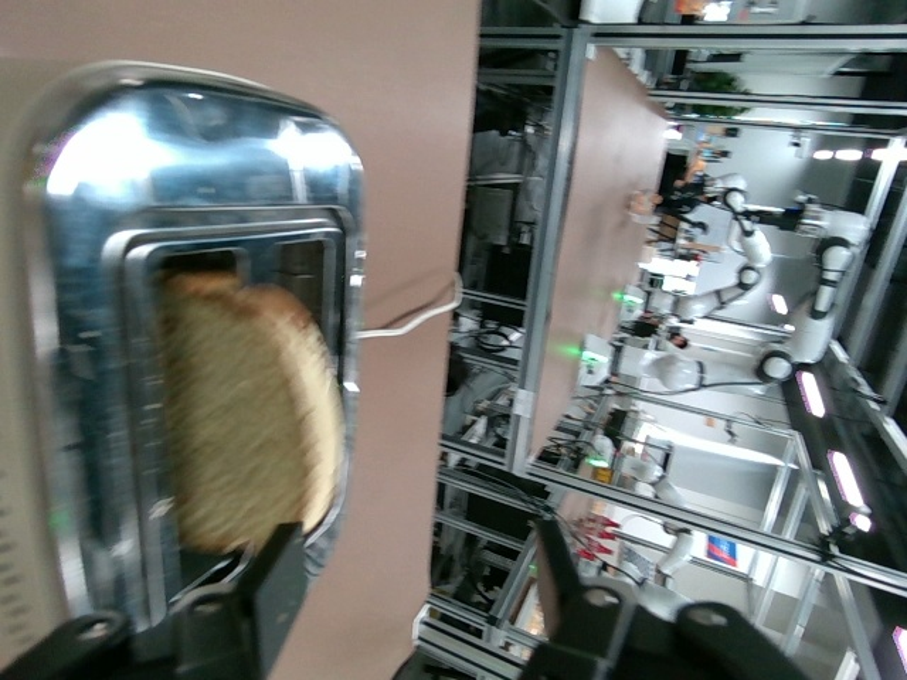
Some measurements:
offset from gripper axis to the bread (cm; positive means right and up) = [-6.0, +3.1]
